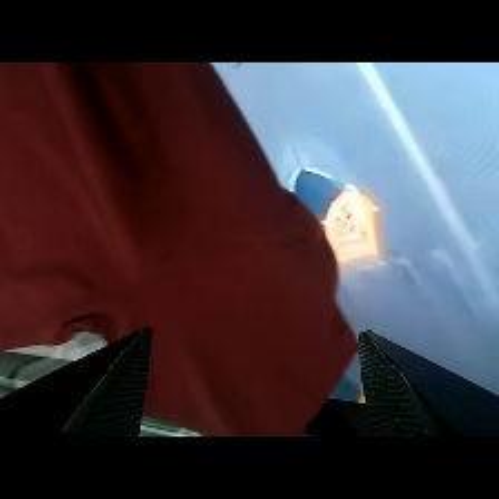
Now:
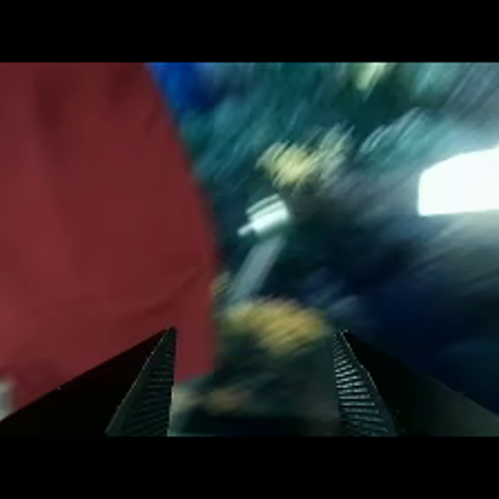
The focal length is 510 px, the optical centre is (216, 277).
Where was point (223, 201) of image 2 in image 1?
moved
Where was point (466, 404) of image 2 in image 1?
on the gripper
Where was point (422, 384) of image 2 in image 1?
on the gripper
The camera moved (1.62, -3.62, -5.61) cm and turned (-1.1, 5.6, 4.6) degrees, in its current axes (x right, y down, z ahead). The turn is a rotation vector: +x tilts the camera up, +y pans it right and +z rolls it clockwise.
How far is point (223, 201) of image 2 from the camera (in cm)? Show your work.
Same point in image 1: it moved, so can't triangulate
Depth by eye ≈ 28.4 cm
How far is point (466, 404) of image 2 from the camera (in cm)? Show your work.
Same point in image 1: it moves with the camera, so can't triangulate
Depth by eye ≈ 11.8 cm
